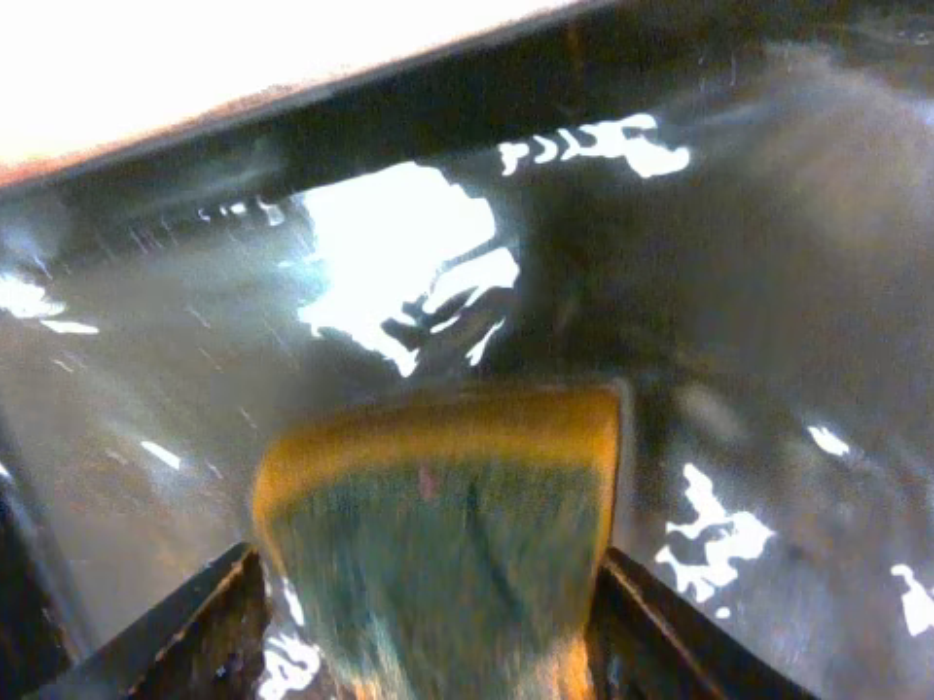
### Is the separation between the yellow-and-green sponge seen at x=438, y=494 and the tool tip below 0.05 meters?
Yes

